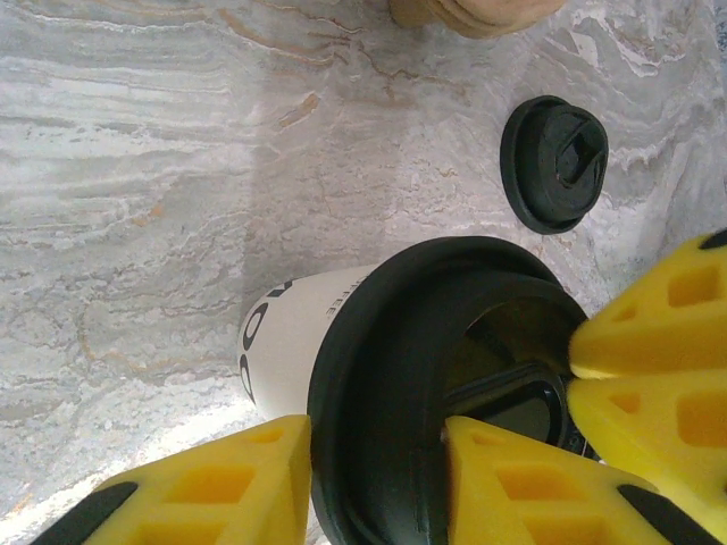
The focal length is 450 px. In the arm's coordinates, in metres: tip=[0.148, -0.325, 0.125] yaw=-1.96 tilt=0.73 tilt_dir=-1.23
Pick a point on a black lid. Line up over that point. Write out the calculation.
Black lid: at (386, 375)
Going straight down, the gripper lands at: (375, 440)
Error right in the image: about 0.000 m
Error up in the image: about 0.014 m
Image right, in the arm's axes = (cos(yaw), sin(yaw)) = (cos(-1.96), sin(-1.96)) = (-0.379, -0.925)
Image up, in the arm's axes = (-sin(yaw), cos(yaw)) = (0.925, -0.379)
Move = error right * image right + error up * image up = 0.000 * (-0.379, -0.925) + 0.014 * (0.925, -0.379) = (0.013, -0.005) m
Target = tip + move = (0.148, -0.325) + (0.013, -0.005) = (0.161, -0.330) m
Distance to move = sqrt(0.013^2 + (-0.005)^2) = 0.014 m
Lined up to begin with (within 0.02 m)? 0.014 < 0.02, so yes
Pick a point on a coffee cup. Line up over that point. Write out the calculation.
Coffee cup: at (284, 341)
Going straight down, the gripper lands at: (375, 440)
Error right in the image: about 0.002 m
Error up in the image: about 0.015 m
Image right, in the arm's axes = (cos(yaw), sin(yaw)) = (cos(-1.96), sin(-1.96)) = (-0.379, -0.925)
Image up, in the arm's axes = (-sin(yaw), cos(yaw)) = (0.925, -0.379)
Move = error right * image right + error up * image up = 0.002 * (-0.379, -0.925) + 0.015 * (0.925, -0.379) = (0.013, -0.008) m
Target = tip + move = (0.148, -0.325) + (0.013, -0.008) = (0.161, -0.333) m
Distance to move = sqrt(0.013^2 + (-0.008)^2) = 0.015 m
Lined up to begin with (within 0.02 m)? 0.015 < 0.02, so yes
